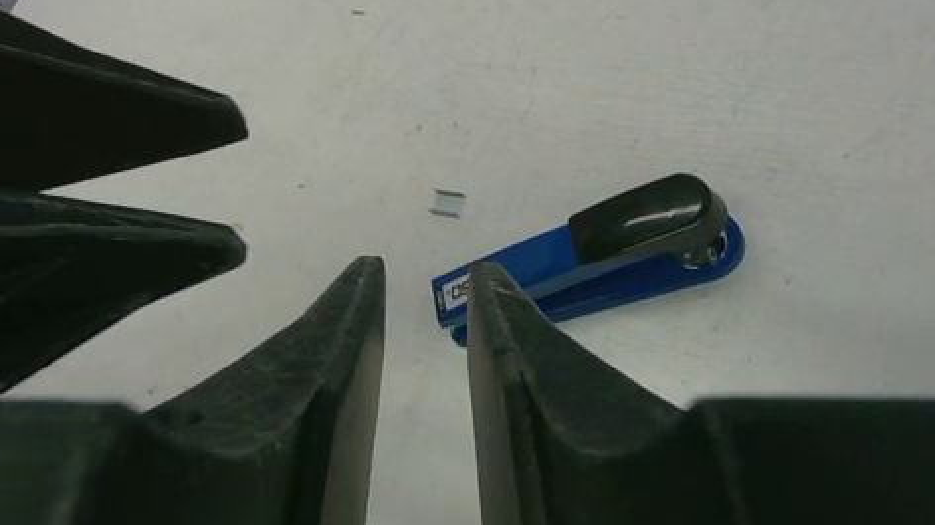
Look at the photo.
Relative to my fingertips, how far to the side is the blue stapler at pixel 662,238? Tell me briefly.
9.8 centimetres to the right or so.
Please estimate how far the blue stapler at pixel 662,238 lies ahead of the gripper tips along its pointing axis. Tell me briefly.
Approx. 11.3 centimetres.
